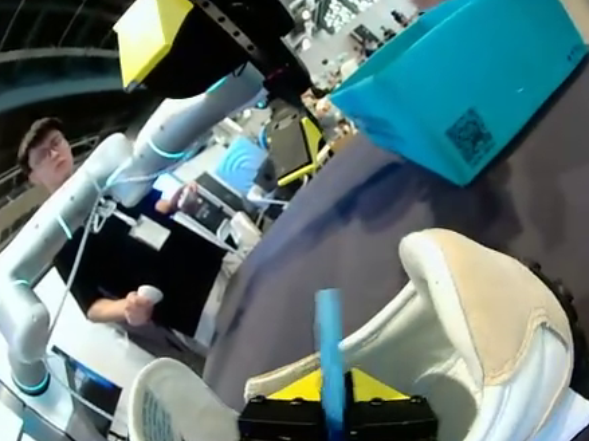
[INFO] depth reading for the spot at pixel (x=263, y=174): 2.7 m
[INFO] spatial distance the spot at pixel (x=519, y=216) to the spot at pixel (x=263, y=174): 2.6 m
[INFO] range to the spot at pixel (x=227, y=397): 0.4 m
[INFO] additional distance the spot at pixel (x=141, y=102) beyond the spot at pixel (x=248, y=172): 2.9 m
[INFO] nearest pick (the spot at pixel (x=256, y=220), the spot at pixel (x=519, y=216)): the spot at pixel (x=519, y=216)
